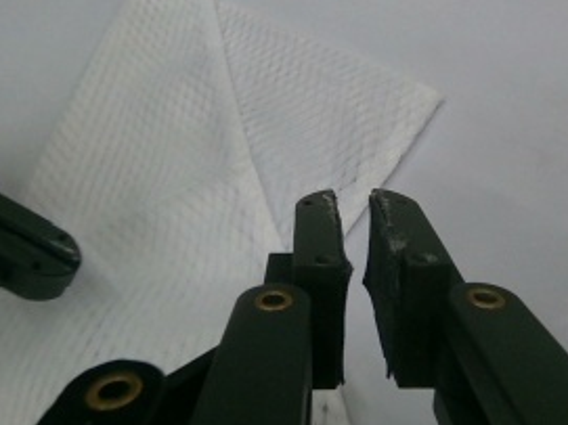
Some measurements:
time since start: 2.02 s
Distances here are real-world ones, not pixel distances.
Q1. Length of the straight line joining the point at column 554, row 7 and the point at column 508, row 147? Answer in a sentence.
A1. The actual distance between the point at column 554, row 7 and the point at column 508, row 147 is close to 0.085m.

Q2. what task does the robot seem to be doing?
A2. probably folding or handling a white cloth

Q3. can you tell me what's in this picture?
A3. a black gripper is held over a white textured cloth on a pale surface, with another dark gripper-like part at the left edge.

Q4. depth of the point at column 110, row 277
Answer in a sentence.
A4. Relative to the camera, the point at column 110, row 277 sits at a depth of 0.219m.

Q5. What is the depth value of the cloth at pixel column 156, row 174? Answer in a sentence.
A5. The cloth at pixel column 156, row 174 lies at roughly 0.241m from the camera.

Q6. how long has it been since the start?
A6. 2.02 seconds

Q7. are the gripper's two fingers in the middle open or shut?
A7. they're slightly open, with a narrow gap between them.

